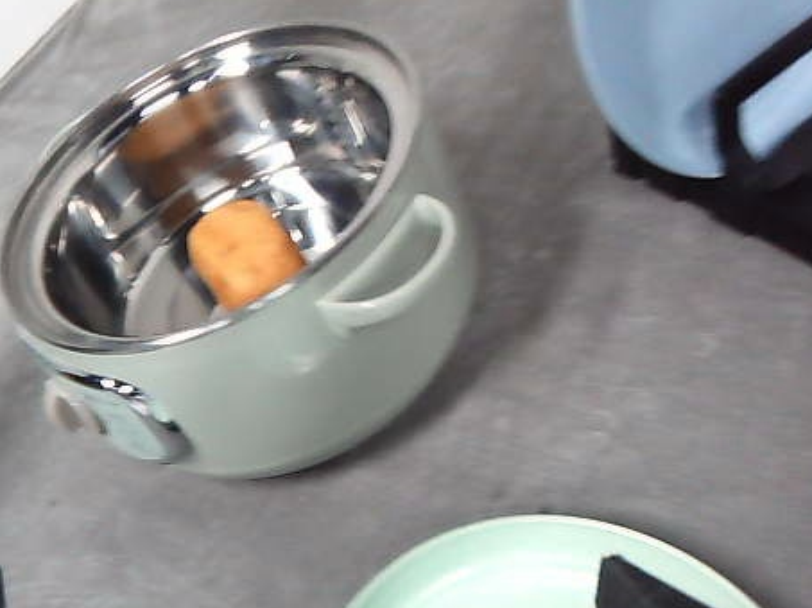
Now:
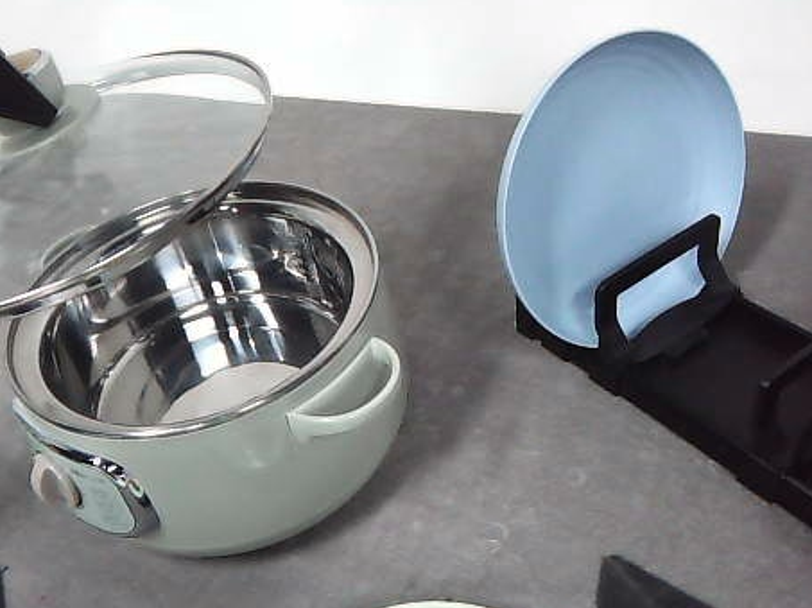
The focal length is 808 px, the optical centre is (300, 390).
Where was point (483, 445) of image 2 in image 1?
[579, 317]
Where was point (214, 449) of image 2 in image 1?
[240, 355]
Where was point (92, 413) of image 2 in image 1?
[116, 330]
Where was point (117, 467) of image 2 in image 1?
[132, 388]
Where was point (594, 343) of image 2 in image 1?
[714, 172]
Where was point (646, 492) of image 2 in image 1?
[795, 354]
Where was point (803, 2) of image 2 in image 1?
out of view
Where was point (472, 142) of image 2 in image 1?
out of view
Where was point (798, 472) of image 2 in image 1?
out of view
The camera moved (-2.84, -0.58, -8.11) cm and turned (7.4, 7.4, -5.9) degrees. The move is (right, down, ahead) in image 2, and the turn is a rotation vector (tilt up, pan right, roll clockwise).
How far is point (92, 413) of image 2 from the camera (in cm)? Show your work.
Match in image 1: (116, 330)
Lens distortion: small
With the camera's turn undone = (116, 330) rotated by (-7.4, -7.4, 5.9) degrees = (5, 409)
Parallax in x = 5 − 92 = -87 px
Pixels from centre = 5 − 300 = -295 px
Depth = (focal length × move right − pixels from centre × move ahead) / parallax = (808 × (-2.84) − (-295) × (-8.11)) / (-87) = (-2294.72 − 2392.45) / (-87) = -4687.17 / (-87) = 53.9 cm
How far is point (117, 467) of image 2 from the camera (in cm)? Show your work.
Match in image 1: (132, 388)
Lens distortion: small
With the camera's turn undone = (132, 388) rotated by (-7.4, -7.4, 5.9) degrees = (14, 471)
Parallax in x = 14 − 117 = -103 px
Pixels from centre = 14 − 300 = -286 px
Depth = (focal length × move right − pixels from centre × move ahead) / parallax = (808 × (-2.84) − (-286) × (-8.11)) / (-103) = (-2294.72 − 2319.46) / (-103) = -4614.18 / (-103) = 44.8 cm
